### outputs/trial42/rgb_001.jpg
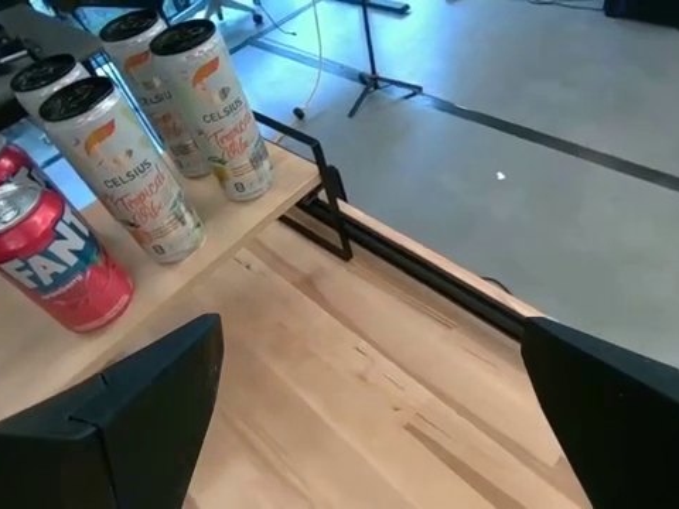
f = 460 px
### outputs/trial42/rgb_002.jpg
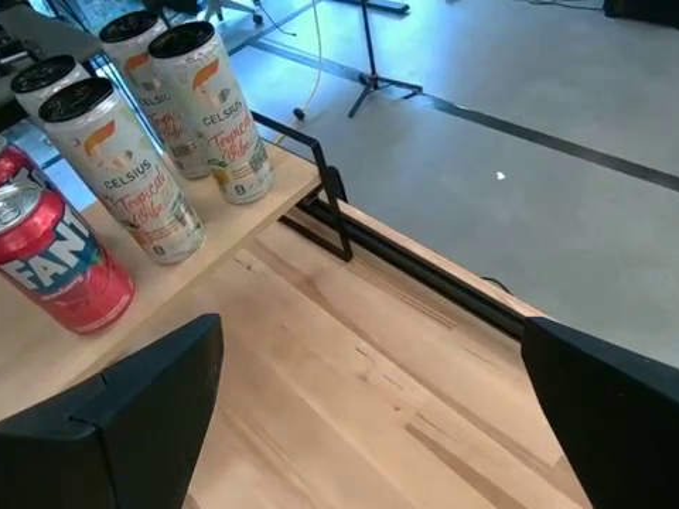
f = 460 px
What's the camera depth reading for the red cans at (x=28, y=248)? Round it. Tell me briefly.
Estimated at 0.3 meters.
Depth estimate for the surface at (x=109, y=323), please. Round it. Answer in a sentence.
Its depth is about 0.4 meters.
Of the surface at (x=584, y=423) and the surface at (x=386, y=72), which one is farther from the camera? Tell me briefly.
the surface at (x=386, y=72)
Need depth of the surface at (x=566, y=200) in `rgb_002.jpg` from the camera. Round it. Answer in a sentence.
It's 1.7 meters away.
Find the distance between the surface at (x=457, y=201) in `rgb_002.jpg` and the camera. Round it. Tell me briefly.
1.8 meters, roughly.
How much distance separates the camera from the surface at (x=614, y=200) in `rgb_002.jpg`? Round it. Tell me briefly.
Around 1.6 meters.
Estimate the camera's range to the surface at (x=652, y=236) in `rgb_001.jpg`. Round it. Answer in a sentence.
That's 1.5 meters.
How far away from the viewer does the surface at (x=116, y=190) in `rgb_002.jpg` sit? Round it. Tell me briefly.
Around 0.3 meters.
